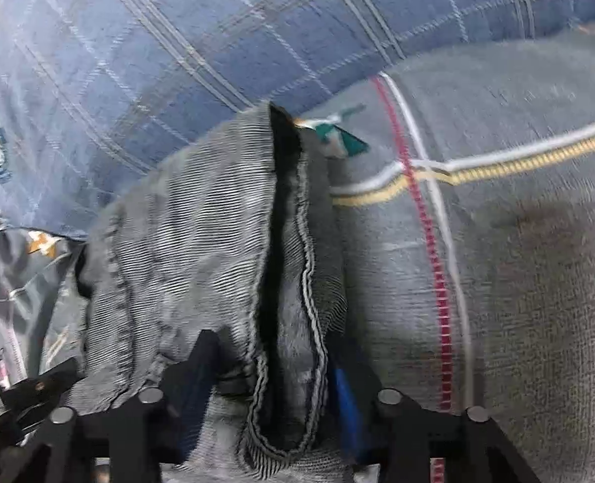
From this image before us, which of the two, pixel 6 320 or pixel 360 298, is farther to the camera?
pixel 6 320

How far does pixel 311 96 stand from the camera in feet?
0.910

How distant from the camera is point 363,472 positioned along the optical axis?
102mm

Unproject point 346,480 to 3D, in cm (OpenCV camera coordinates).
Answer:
(2.2, 9.1, 9.0)

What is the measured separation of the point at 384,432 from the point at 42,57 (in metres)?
0.459

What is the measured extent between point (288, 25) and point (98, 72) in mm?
210

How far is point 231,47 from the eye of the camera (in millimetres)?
233

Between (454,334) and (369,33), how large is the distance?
0.243m

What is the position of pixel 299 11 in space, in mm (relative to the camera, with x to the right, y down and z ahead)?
(8, -195, 206)

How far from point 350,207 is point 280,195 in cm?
5.6

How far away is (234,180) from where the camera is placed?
0.453ft

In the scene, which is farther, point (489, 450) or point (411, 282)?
point (411, 282)

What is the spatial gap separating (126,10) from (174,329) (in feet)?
0.981

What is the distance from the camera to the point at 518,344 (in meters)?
0.096

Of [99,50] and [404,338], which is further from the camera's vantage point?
[99,50]

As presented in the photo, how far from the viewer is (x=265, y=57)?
0.792 ft

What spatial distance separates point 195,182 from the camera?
151mm

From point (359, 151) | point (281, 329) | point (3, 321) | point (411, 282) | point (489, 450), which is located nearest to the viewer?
point (489, 450)

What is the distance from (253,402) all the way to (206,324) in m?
0.040

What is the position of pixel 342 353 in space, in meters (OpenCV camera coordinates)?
(0.016, 0.038, 0.099)

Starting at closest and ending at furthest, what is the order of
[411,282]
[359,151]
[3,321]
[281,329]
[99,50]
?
[281,329], [411,282], [359,151], [99,50], [3,321]

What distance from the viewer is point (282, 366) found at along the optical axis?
10.6cm

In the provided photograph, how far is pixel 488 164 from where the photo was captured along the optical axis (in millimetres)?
139
